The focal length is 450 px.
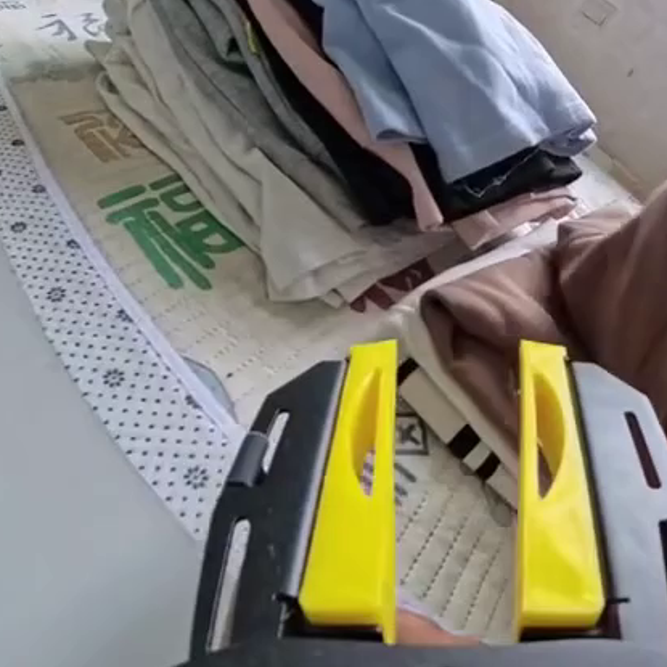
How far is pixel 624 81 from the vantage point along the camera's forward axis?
120.5cm

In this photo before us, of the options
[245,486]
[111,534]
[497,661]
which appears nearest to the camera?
[497,661]

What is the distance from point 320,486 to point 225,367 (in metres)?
0.21

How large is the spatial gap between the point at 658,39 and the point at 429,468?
1683 millimetres

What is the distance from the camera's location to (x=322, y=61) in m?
0.34

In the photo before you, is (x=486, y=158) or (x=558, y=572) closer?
(x=558, y=572)

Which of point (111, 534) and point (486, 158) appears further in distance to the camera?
point (486, 158)

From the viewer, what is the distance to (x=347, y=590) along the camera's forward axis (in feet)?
0.21

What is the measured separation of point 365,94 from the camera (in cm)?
31.8

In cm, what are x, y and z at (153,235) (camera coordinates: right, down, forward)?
(-13.9, -7.2, 33.3)

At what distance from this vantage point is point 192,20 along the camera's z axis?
0.37 metres

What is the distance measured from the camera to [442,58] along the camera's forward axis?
32.2 centimetres

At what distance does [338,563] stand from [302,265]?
0.27 m

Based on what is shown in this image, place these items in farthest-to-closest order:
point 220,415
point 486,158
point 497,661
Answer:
point 486,158 > point 220,415 > point 497,661

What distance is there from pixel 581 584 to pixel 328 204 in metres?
0.32

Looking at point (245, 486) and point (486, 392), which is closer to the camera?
point (245, 486)

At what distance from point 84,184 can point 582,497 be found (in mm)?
396

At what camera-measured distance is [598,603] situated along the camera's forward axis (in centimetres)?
5.2

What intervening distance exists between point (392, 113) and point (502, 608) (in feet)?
1.13

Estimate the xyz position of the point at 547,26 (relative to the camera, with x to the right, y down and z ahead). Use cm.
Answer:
(68.8, -111.1, 126.0)

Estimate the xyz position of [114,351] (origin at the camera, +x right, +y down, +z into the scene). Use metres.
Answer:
(-0.123, 0.009, 0.244)

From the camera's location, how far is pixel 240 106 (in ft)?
1.19

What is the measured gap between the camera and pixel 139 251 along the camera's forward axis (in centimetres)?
31.7
